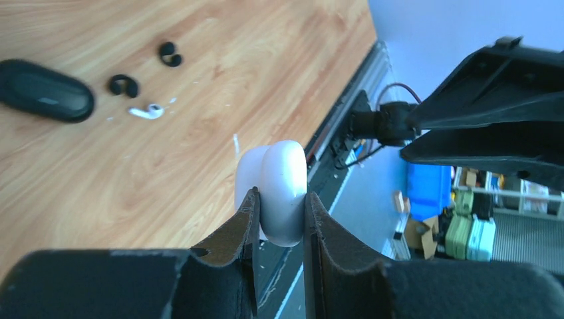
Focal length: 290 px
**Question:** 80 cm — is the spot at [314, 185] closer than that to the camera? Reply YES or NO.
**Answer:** YES.

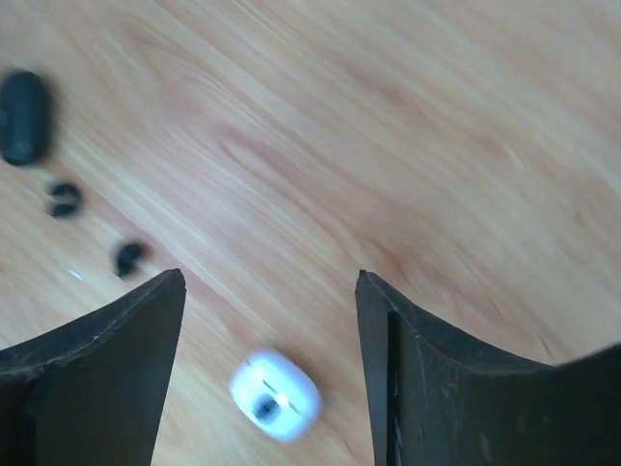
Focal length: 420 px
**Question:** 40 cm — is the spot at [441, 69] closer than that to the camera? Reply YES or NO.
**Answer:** YES.

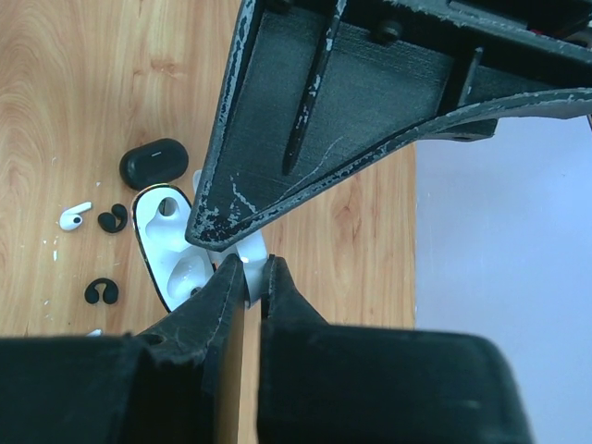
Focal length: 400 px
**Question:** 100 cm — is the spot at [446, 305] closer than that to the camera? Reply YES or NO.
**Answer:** YES.

